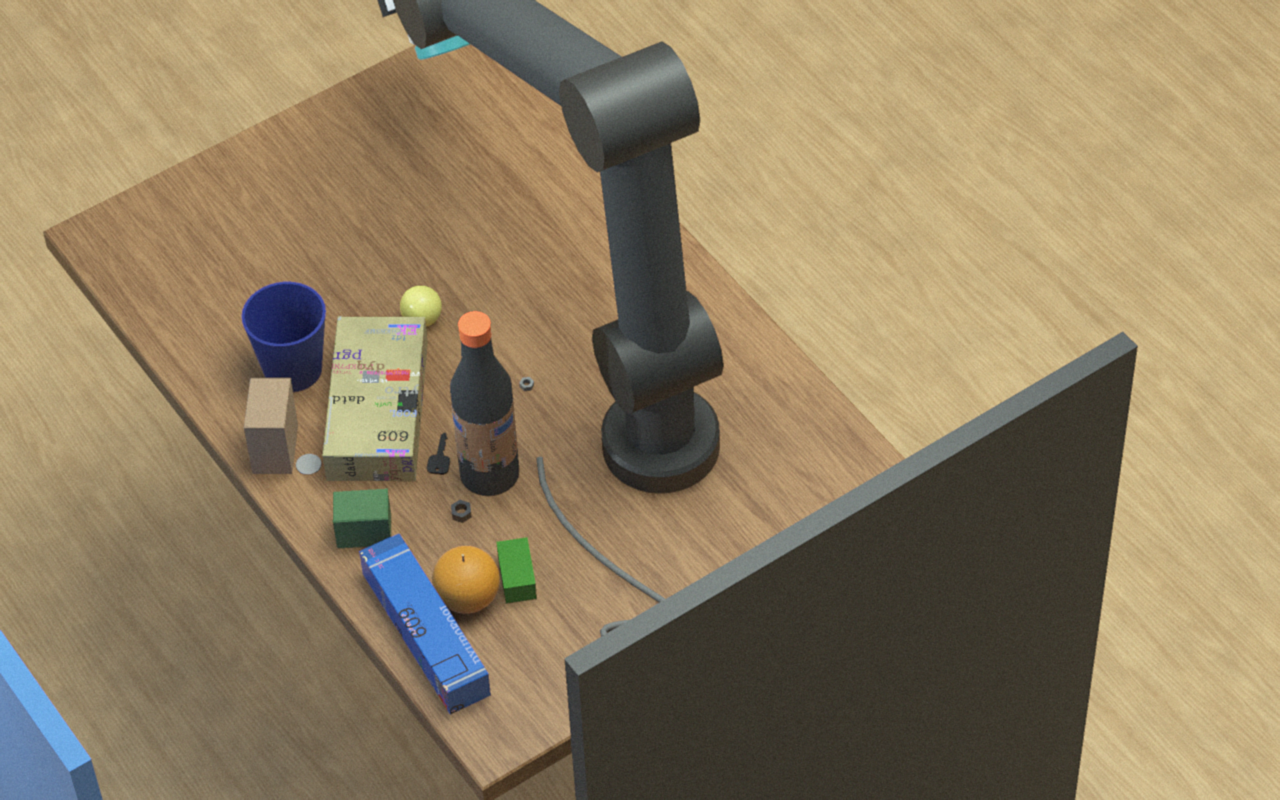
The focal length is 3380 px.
nearer to lens (pixel (421, 594) / pixel (728, 259)): pixel (421, 594)
the block at pixel (361, 517) depth (feet): 10.8
depth reading for pixel (293, 422) (feet): 11.1
the block at pixel (361, 517) to the nut at pixel (461, 506) dist (feet): 0.4
lens-to-bottle at pixel (483, 412) distance (feet): 10.6
depth of the nut at pixel (461, 506) (feet): 10.9
lens-to-pixel (1067, 529) distance (feet): 9.9
